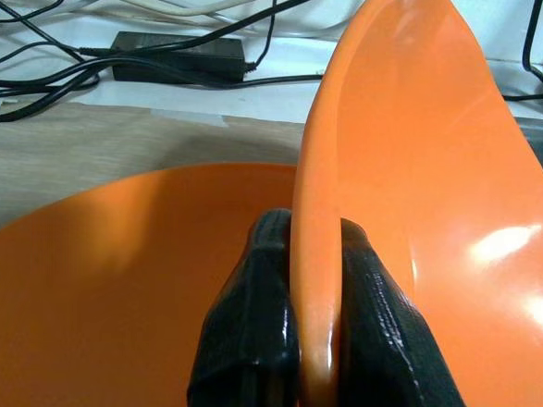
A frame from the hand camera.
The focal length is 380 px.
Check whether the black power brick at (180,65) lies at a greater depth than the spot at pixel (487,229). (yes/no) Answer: yes
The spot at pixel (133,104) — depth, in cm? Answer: around 34.9 cm
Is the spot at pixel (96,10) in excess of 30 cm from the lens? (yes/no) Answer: yes
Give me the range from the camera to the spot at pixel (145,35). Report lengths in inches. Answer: around 15.4 in
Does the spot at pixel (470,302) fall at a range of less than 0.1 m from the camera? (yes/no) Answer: no
